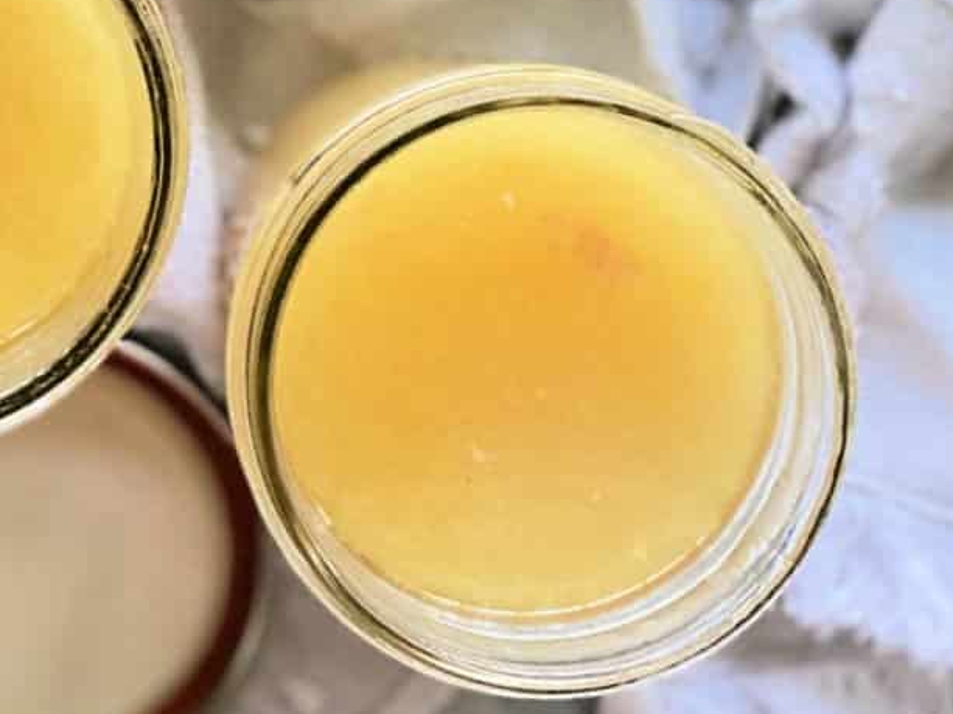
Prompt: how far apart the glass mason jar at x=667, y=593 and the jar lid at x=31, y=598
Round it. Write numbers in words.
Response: Twelve centimetres.

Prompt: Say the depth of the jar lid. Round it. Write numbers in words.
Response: Fifty-six centimetres.

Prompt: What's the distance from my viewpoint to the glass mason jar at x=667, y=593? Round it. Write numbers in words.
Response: Forty-nine centimetres.

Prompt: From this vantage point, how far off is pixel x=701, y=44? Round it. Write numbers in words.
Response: Fifty-five centimetres.

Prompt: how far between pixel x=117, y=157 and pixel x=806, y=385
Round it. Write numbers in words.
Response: Ten centimetres.

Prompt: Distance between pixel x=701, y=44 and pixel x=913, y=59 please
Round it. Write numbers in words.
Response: Four centimetres.

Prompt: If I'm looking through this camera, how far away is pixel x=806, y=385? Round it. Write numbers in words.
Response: Forty-eight centimetres.

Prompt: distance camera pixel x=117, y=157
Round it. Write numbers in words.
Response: Fifty centimetres.

